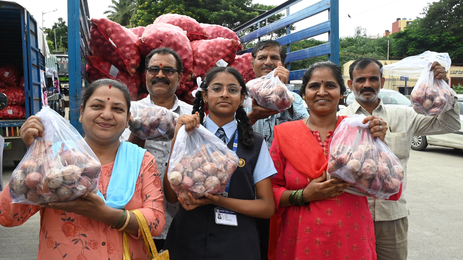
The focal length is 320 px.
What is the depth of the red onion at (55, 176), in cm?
121.6
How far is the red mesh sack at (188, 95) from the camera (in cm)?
304.1
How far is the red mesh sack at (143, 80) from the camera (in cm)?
292.0
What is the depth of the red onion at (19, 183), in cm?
124.3
